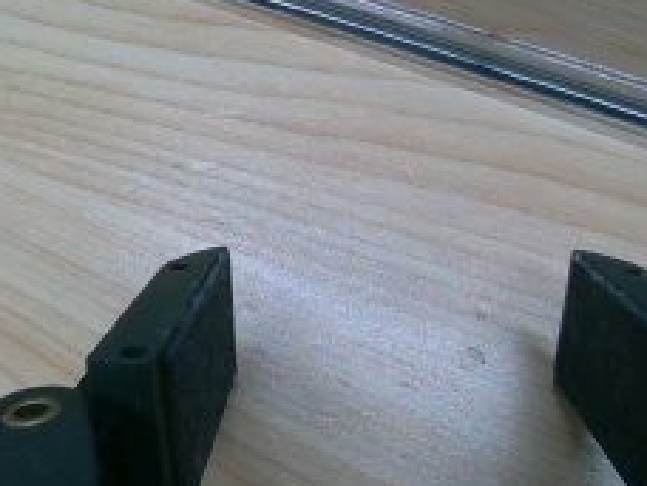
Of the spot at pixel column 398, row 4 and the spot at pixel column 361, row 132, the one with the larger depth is the spot at pixel column 398, row 4.
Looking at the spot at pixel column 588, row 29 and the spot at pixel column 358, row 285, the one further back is the spot at pixel column 588, row 29.
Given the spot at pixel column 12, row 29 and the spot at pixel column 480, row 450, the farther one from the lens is the spot at pixel column 12, row 29.
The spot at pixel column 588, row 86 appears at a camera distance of 13.8 centimetres.
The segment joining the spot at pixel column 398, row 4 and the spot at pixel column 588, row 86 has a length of 5.0 centimetres.
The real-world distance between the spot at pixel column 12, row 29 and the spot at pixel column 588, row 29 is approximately 13.9 centimetres.
